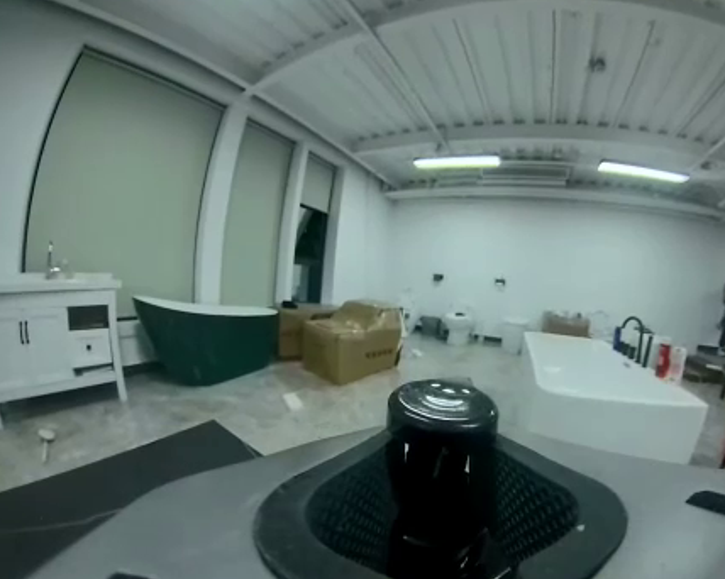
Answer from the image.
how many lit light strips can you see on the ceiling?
there are two lit light strips on the ceiling.
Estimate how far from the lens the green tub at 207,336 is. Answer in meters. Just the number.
1.9
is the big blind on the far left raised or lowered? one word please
lowered
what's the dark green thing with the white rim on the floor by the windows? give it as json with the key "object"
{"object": "bathtub"}
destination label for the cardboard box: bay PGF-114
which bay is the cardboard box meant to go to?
bay PGF-114
